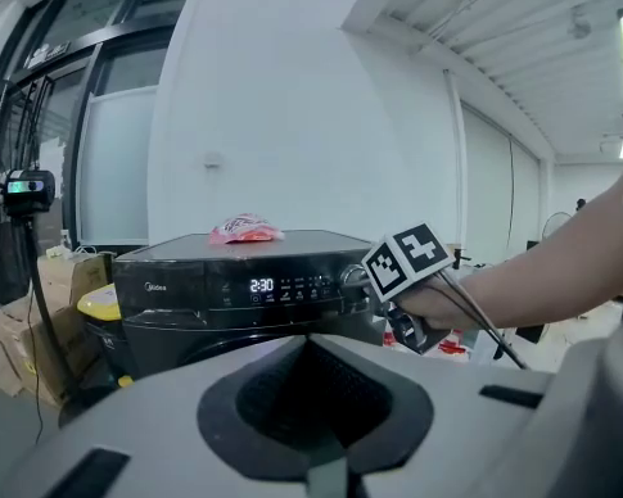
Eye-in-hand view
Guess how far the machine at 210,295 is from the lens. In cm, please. I'd estimate 30.5 centimeters.
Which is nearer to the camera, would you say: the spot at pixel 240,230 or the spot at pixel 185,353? the spot at pixel 185,353
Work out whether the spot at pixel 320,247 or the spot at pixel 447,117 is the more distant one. The spot at pixel 447,117 is further.
